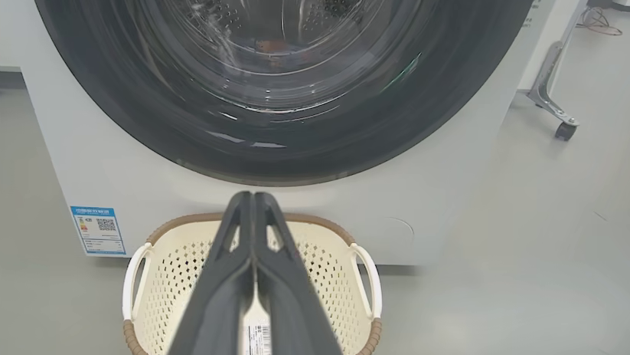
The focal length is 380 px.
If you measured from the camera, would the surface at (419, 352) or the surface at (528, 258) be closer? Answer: the surface at (419, 352)
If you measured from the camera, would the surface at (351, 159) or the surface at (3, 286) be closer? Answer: the surface at (351, 159)
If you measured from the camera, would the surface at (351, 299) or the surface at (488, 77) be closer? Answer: the surface at (488, 77)
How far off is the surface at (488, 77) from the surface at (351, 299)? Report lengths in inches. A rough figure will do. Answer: 12 inches
